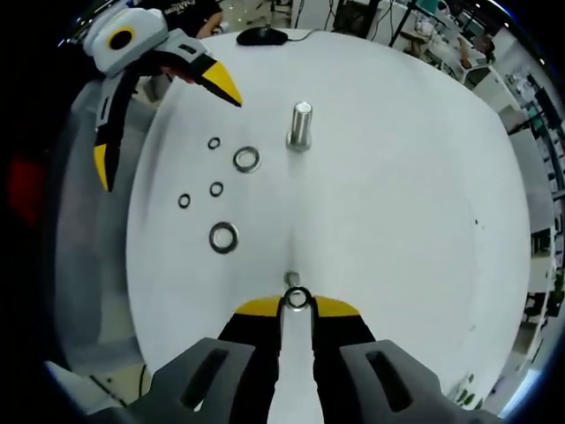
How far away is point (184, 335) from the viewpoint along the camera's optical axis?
17.8 cm

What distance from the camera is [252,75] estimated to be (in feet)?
0.81

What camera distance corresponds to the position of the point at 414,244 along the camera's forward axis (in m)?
0.21

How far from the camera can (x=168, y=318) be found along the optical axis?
0.591ft

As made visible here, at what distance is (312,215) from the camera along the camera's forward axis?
0.685 feet

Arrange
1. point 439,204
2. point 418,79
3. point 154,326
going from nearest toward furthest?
point 154,326
point 439,204
point 418,79

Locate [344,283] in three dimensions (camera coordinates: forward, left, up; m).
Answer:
(0.197, -0.063, -0.076)

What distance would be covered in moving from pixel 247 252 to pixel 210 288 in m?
0.06

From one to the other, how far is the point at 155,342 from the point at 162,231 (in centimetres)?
16.8

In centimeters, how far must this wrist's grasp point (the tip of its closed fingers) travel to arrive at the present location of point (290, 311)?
7.8

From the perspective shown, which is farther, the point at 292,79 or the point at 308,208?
the point at 292,79

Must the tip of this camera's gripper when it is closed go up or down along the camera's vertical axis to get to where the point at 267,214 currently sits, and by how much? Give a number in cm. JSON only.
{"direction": "up", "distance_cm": 6.4}

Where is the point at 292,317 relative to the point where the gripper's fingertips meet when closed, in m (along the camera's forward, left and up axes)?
(0.063, 0.000, -0.052)

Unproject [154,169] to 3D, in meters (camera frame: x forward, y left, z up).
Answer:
(0.213, 0.194, 0.068)

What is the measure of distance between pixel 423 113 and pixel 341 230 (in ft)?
0.97

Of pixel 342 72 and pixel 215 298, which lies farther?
pixel 342 72

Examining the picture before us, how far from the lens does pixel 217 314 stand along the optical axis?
186 mm

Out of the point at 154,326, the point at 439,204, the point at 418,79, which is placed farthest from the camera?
the point at 418,79

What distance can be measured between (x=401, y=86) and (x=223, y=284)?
0.46 m

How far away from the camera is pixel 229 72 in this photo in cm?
24.9

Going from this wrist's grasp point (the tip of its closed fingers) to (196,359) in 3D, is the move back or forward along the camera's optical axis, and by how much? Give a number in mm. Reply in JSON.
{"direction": "back", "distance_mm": 82}

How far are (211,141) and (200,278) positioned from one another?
0.17 metres

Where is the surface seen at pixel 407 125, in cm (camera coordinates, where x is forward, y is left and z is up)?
(24.0, -19.6, 15.0)

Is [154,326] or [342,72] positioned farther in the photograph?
[342,72]

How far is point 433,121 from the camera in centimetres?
24.9

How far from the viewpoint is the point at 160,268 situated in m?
0.19

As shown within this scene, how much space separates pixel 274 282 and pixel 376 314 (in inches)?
5.24
